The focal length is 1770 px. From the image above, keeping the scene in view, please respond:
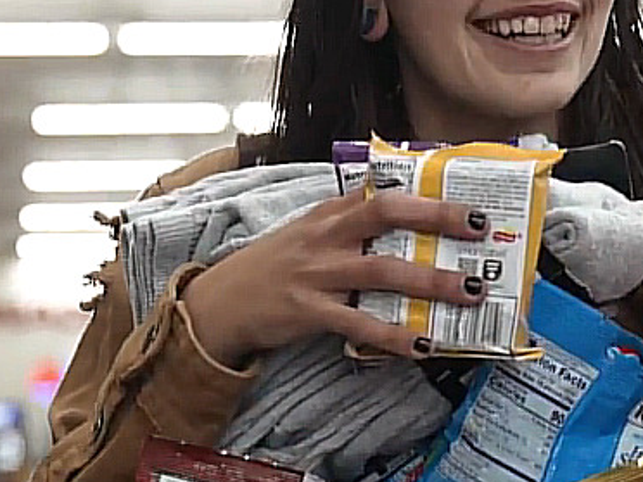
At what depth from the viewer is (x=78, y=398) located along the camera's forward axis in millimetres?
1243

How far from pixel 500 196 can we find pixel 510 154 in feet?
0.10

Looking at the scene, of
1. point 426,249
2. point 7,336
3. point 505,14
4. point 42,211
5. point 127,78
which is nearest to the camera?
point 426,249

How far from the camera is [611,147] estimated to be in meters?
1.14

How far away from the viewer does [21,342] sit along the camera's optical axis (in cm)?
2001

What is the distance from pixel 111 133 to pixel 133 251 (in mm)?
10965

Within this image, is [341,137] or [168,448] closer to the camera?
[168,448]

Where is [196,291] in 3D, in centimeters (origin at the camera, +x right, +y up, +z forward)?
(-7, -3, 107)

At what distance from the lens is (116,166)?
13.3 m

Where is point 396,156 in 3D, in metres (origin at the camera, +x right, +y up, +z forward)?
(0.04, 0.05, 1.03)

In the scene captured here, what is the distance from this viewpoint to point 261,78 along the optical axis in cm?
144

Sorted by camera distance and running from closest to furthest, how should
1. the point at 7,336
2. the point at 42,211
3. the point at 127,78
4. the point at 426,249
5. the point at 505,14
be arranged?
the point at 426,249, the point at 505,14, the point at 127,78, the point at 42,211, the point at 7,336

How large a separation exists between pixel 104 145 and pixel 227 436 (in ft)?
38.1

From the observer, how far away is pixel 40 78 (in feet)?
34.4

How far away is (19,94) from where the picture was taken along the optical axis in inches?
432

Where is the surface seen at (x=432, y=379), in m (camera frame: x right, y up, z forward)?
(0.07, -0.08, 1.08)

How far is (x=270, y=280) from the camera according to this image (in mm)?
1026

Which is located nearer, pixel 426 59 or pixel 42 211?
pixel 426 59

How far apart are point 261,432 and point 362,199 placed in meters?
0.15

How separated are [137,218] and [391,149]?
19 cm

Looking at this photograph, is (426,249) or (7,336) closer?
(426,249)

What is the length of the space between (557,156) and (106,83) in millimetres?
9749

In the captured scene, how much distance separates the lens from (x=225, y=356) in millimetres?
1047
